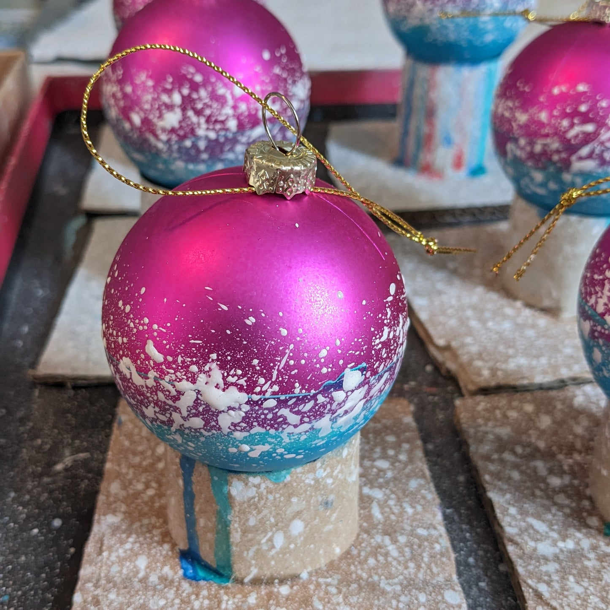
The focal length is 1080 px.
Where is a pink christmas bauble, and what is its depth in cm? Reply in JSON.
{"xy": [253, 324], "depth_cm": 21.6}
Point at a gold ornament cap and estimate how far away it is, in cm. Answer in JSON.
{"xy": [280, 162], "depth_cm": 22.1}
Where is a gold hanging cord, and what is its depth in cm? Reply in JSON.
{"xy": [352, 194], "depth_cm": 24.1}
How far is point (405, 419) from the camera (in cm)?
31.1
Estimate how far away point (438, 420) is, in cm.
31.7
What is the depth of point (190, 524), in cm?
25.7
